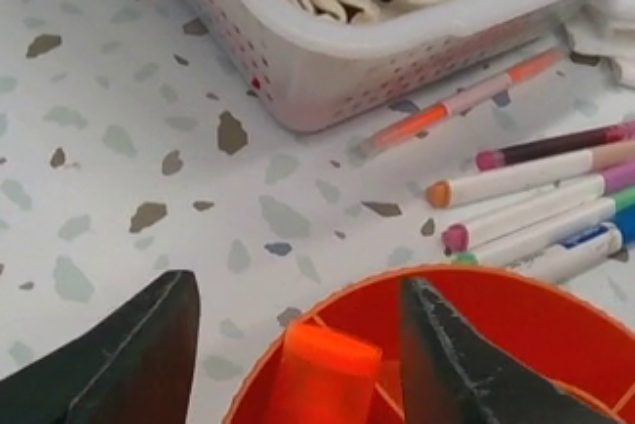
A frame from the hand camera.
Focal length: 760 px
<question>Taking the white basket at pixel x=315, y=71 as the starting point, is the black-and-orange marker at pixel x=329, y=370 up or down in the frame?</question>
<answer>Down</answer>
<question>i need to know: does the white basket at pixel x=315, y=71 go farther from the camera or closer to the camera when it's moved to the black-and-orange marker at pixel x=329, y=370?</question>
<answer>Closer</answer>
